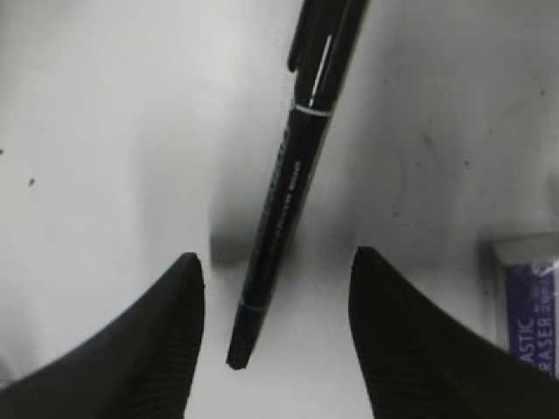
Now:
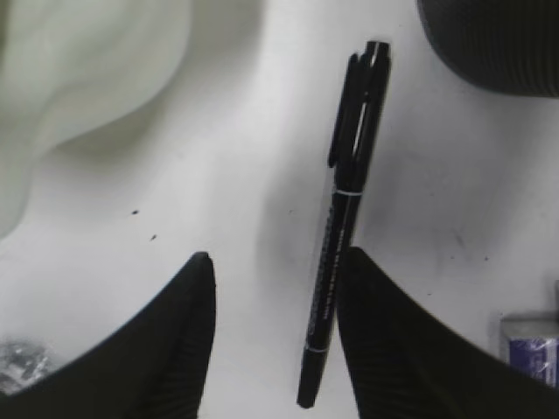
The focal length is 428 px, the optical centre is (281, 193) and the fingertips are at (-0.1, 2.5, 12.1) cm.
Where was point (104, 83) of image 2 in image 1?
out of view
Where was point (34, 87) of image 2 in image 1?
out of view
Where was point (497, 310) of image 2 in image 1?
[486, 229]
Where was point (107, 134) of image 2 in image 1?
out of view
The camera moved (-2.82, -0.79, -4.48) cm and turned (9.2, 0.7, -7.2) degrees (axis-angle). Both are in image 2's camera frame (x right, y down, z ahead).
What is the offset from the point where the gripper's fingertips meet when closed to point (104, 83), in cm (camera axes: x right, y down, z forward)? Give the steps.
Match in image 1: out of view, so can't triangulate
Depth ≈ 16.1 cm
Right of the camera = (x - centre x) · depth / focal length = (104 - 281) · 16.1 / 428 = -6.7 cm
Down from the camera = (y - centre y) · depth / focal length = (83 - 193) · 16.1 / 428 = -4.1 cm
From the fingertips = (right, down, depth) - fingertips = (-6.7, -4.1, 16.1) - (-0.1, 2.5, 12.1) = (-6.6, -6.6, 4.0) cm
Between the fingers? no
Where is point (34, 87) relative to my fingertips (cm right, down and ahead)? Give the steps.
Match in image 1: out of view, so can't triangulate
Depth ≈ 16.8 cm
Right of the camera = (x - centre x) · depth / focal length = (34 - 281) · 16.8 / 428 = -9.7 cm
Down from the camera = (y - centre y) · depth / focal length = (87 - 193) · 16.8 / 428 = -4.2 cm
From the fingertips = (right, down, depth) - fingertips = (-9.7, -4.2, 16.8) - (-0.1, 2.5, 12.1) = (-9.6, -6.7, 4.7) cm
Between the fingers? no
